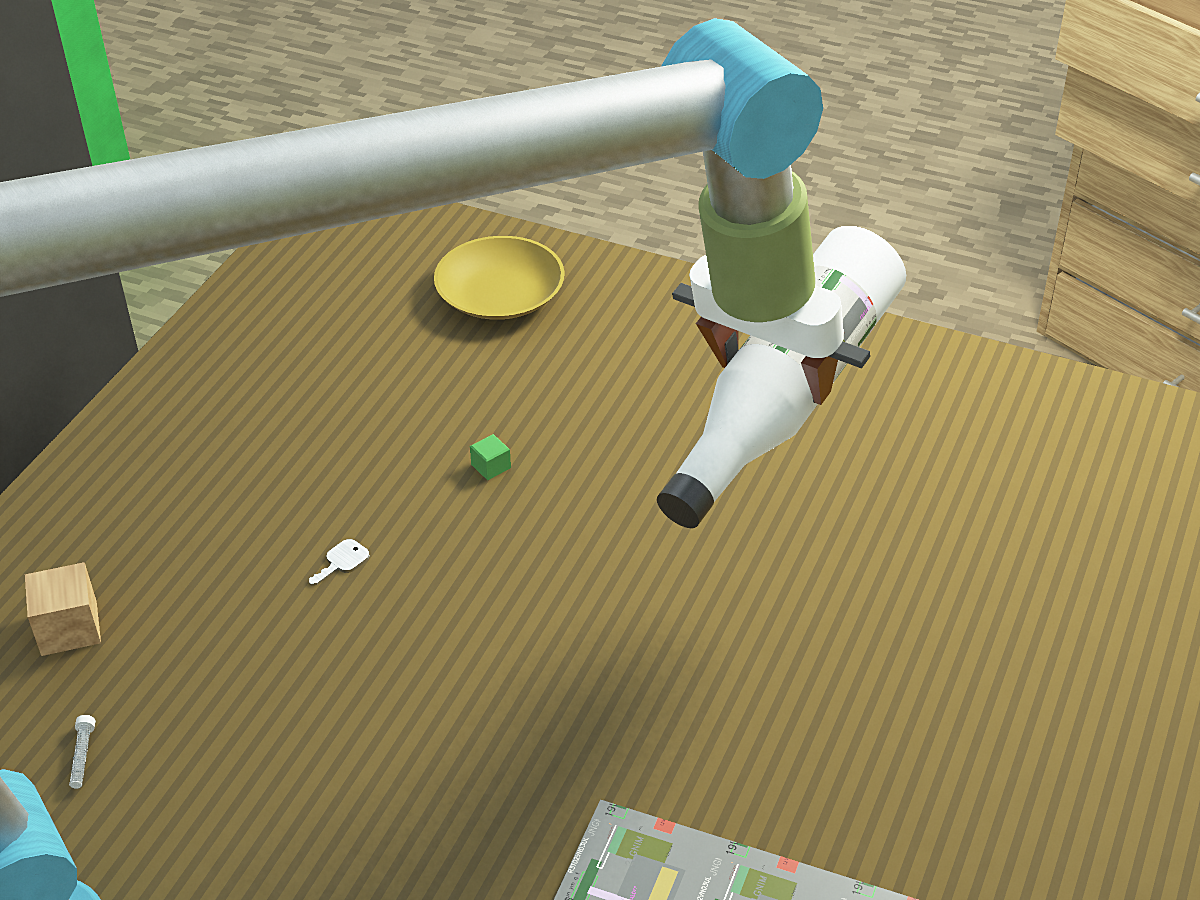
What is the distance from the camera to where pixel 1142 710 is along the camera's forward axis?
3.882 feet

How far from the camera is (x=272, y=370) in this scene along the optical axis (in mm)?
1444

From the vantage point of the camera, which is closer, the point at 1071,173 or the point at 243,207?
the point at 243,207

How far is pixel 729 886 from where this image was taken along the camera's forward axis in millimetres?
1077

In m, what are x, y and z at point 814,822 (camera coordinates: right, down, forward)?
(0.135, 0.234, 1.122)

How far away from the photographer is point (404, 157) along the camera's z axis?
82.4 centimetres

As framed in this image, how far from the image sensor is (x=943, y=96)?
3.27 metres

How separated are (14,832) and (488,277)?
2.320 ft

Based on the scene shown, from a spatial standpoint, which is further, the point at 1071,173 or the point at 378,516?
the point at 1071,173

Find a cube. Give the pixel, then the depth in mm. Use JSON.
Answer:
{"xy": [490, 457], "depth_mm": 1335}

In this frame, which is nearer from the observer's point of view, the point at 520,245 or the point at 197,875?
the point at 197,875

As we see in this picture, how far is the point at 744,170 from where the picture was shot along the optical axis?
36.79 inches

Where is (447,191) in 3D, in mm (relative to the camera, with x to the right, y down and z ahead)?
(-72, -122, 845)

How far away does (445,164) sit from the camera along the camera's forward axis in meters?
0.83

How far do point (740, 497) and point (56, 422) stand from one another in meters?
0.86

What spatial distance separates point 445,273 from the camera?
1.51 meters

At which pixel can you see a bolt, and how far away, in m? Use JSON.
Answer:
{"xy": [81, 749], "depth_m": 1.159}

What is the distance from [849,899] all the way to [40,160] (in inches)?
43.11

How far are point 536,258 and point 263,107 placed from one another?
188.5cm
